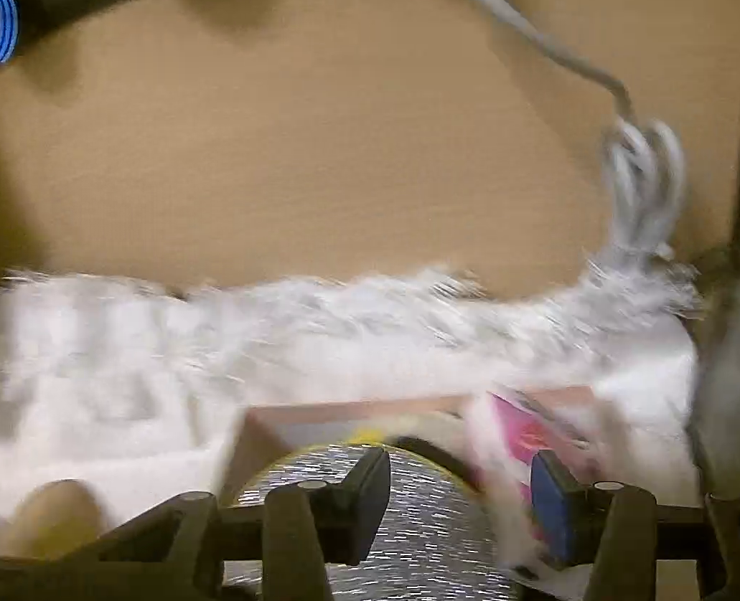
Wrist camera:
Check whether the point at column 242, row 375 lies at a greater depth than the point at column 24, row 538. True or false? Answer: true
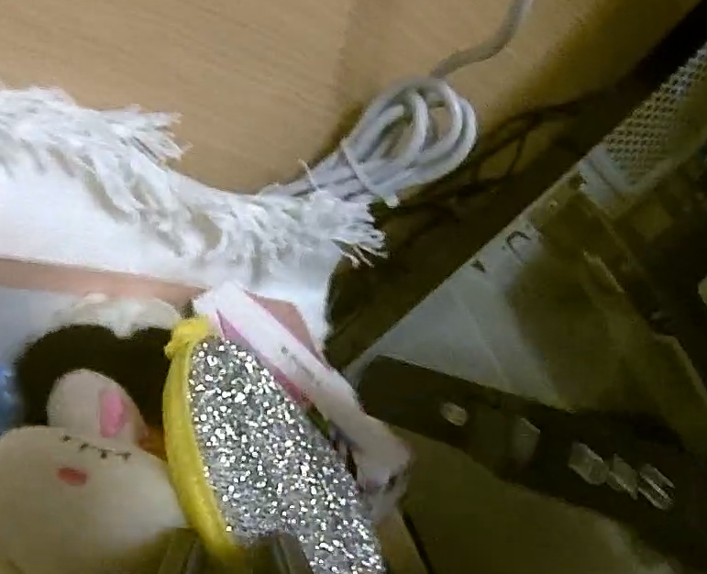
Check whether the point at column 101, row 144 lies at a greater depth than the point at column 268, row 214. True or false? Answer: false
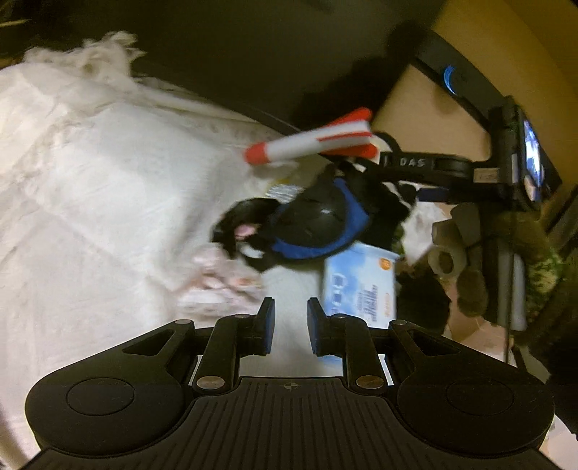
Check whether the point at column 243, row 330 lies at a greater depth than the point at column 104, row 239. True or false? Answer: false
